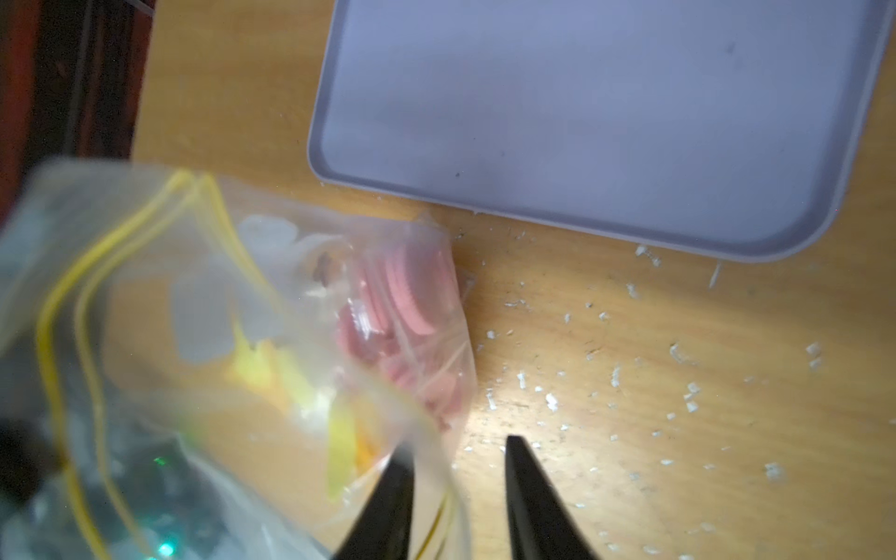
### pointing at the lilac tray at pixel (x=664, y=123): required horizontal and vertical move
Go 5.2 inches to the right and 3.2 inches up.

### Measured only along the gripper's pointing direction, how far away from the fingertips is the lilac tray at pixel (x=664, y=123)?
Around 6.2 inches to go.

